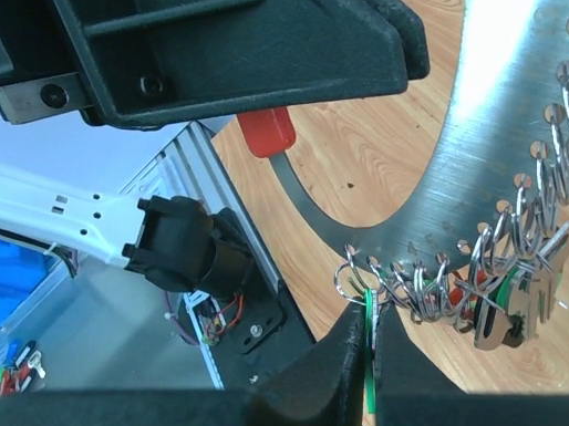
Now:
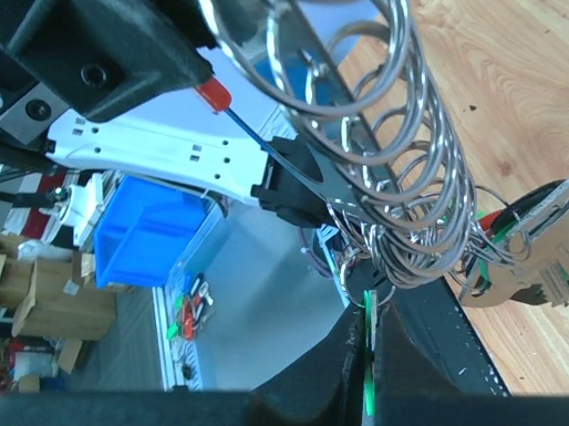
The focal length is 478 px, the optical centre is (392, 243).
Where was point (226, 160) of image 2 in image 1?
[96, 216]
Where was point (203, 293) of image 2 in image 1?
[33, 364]
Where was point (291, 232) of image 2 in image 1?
[154, 297]
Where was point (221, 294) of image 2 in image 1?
[58, 365]
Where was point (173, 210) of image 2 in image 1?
[3, 267]
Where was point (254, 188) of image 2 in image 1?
[126, 247]
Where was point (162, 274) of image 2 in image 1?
out of view
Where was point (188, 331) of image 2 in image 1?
hidden
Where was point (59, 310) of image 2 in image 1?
out of view
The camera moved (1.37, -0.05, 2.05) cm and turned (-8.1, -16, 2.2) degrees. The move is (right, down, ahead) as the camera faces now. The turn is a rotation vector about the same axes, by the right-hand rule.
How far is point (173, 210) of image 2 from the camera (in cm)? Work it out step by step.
Match in image 1: (3, 267)
Lens distortion: too large to triangulate
Depth by eye ≈ 85.6 cm
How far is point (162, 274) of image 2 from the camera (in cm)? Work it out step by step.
Match in image 1: out of view, so can't triangulate
Depth by eye ≈ 92.6 cm
